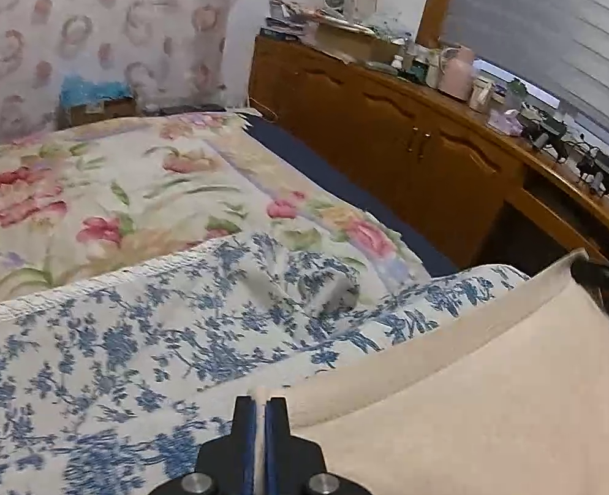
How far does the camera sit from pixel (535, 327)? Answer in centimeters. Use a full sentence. The distance from the camera to pixel (535, 327) is 21.7 centimetres.
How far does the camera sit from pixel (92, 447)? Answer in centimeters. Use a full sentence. The distance from the camera to pixel (92, 447) is 11.6 centimetres.
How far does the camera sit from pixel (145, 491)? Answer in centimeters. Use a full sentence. The distance from the camera to pixel (145, 491) is 11.0 centimetres.
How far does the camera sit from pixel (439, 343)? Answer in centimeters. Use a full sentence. The distance from the camera to pixel (439, 343) is 19.9 centimetres.
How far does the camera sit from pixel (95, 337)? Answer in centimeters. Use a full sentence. The distance from the camera to pixel (95, 337) is 43.5 centimetres.
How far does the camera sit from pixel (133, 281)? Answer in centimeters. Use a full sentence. The distance from the camera to pixel (133, 281) is 52.8 centimetres.
